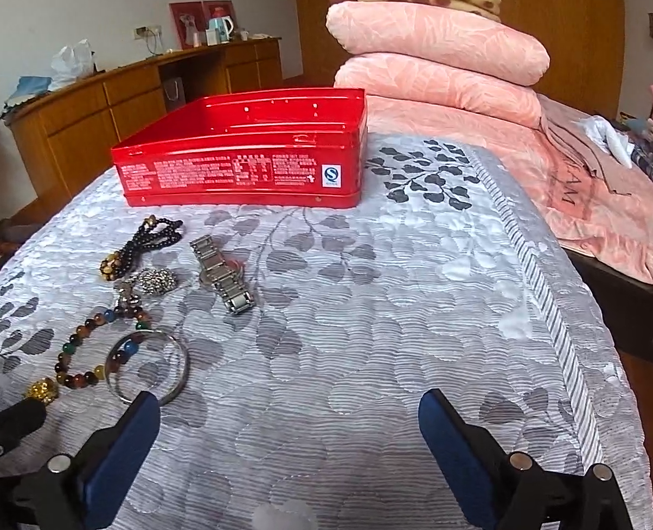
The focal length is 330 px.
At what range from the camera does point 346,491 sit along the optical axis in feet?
0.369

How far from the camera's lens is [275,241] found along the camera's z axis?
0.249 meters

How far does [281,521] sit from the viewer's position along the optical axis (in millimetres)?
101

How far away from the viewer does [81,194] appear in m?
0.362

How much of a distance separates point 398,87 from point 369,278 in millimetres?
860

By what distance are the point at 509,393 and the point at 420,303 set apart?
0.251ft

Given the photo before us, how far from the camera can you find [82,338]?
0.566 feet

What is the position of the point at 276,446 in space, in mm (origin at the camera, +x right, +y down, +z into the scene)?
(-20, 79, 129)

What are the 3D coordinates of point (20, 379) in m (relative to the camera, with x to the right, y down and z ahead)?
(-0.201, 0.071, 0.141)

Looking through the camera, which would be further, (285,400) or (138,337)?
(138,337)

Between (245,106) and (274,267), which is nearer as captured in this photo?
(274,267)

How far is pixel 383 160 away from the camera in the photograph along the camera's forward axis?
0.372m

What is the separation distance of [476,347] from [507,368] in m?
0.022

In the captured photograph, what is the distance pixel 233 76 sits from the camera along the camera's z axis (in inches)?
83.18

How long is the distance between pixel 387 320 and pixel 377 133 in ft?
1.154

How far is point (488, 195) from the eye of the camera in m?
0.311

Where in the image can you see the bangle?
(148, 369)

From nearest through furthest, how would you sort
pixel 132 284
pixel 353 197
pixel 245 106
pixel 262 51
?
pixel 132 284
pixel 353 197
pixel 245 106
pixel 262 51
